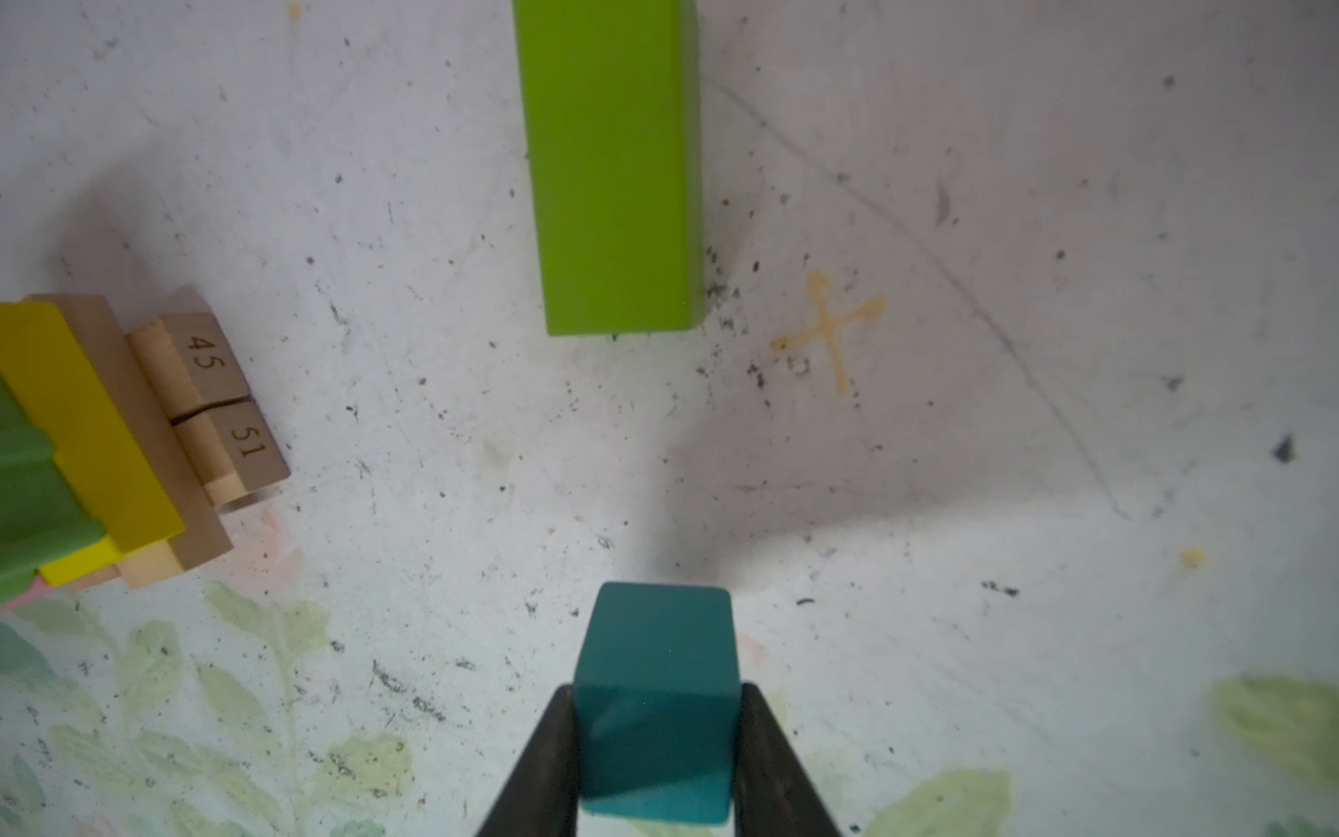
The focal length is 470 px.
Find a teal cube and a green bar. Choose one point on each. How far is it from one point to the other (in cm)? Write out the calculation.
Teal cube: pixel (657, 667), depth ≈ 8.5 cm
Green bar: pixel (607, 54), depth ≈ 7.8 cm
Difference in the image plane ≈ 9.9 cm
Depth difference = 8.5 - 7.8 = 0.7 cm
Straight-line distance = sqrt(difference in the image plane^2 + depth difference^2) = sqrt(9.9^2 + 0.7^2) = 9.9 cm
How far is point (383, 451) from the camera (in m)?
0.142
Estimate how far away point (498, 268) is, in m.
0.121
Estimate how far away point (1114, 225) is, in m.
0.094
